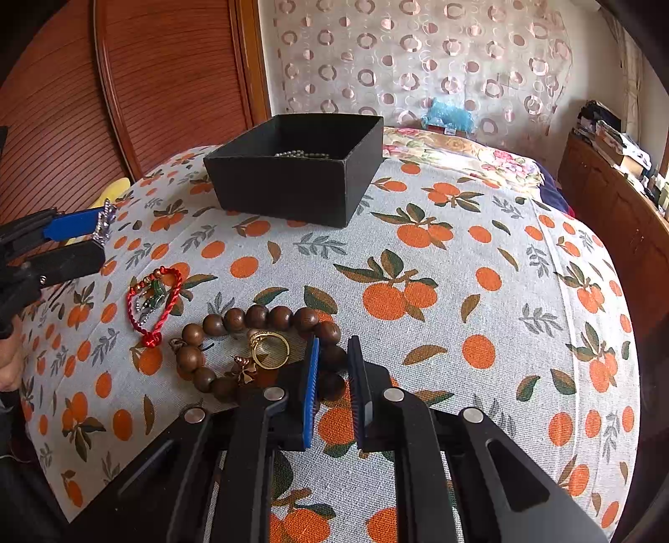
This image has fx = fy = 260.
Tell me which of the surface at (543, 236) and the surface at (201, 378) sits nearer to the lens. Going with the surface at (201, 378).
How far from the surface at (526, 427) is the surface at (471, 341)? Straight line: 0.061 m.
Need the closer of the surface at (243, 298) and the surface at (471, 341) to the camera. The surface at (471, 341) is closest.
